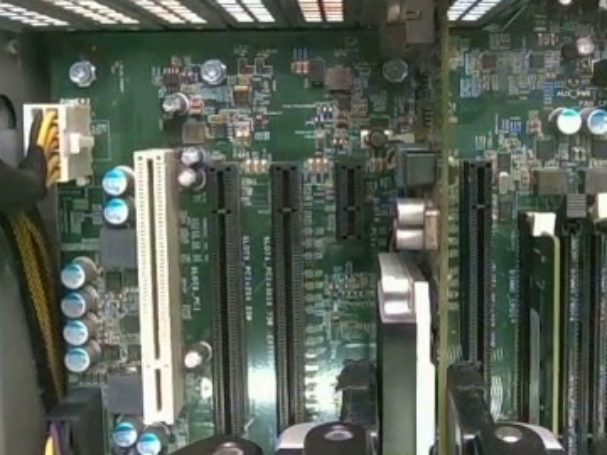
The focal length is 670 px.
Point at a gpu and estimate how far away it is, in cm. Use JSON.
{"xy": [408, 332], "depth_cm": 14.9}
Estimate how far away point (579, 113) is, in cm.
21.5
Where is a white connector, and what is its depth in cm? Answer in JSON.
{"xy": [157, 275], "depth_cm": 20.6}
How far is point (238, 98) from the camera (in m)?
0.215
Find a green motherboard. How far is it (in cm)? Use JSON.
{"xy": [309, 105], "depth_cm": 21.6}
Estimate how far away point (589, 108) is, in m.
0.218
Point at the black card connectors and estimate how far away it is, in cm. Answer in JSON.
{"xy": [287, 275], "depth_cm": 21.8}
